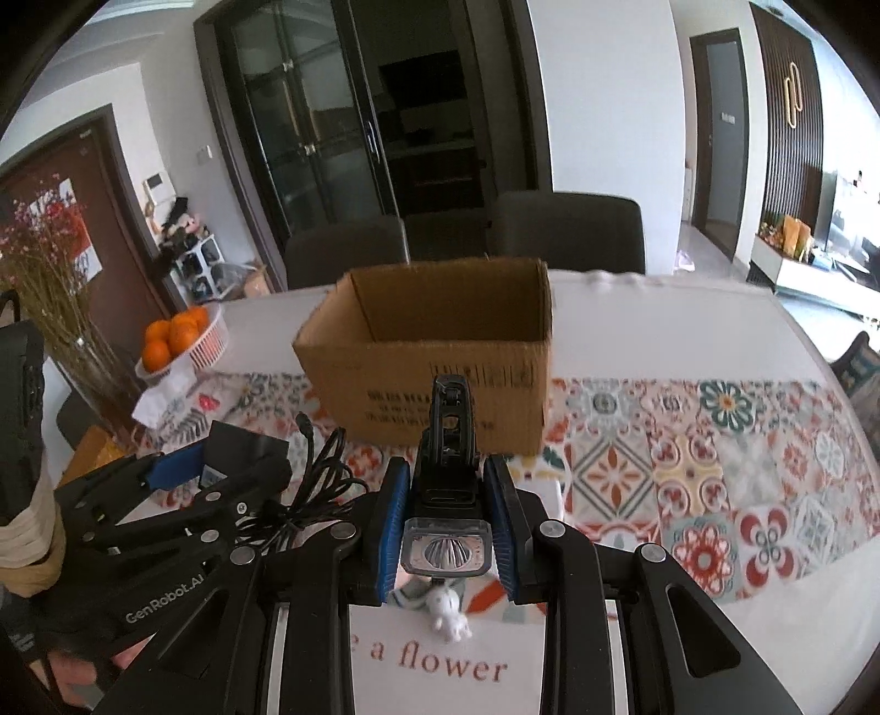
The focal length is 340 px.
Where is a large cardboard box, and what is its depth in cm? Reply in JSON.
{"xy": [374, 346], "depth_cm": 26.8}
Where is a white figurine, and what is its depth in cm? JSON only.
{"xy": [441, 599], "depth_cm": 22.9}
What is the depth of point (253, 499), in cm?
11.7
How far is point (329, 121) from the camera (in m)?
1.188
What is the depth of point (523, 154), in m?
1.263
